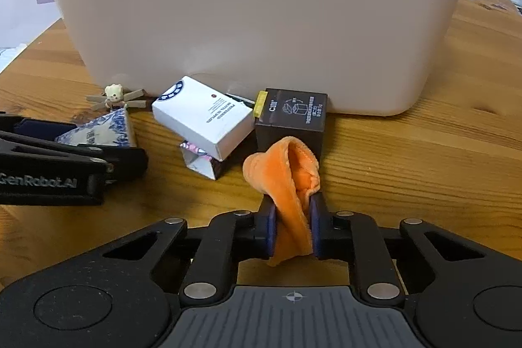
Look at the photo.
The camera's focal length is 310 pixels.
Identify whichever of the white box at (199, 113) and the orange sock at (285, 171) lies farther from the camera. Tell me briefly.
Farther: the white box
Give me the range from the camera to the beige plastic bin at (243, 0). Tell me briefly.
That's 6 inches.
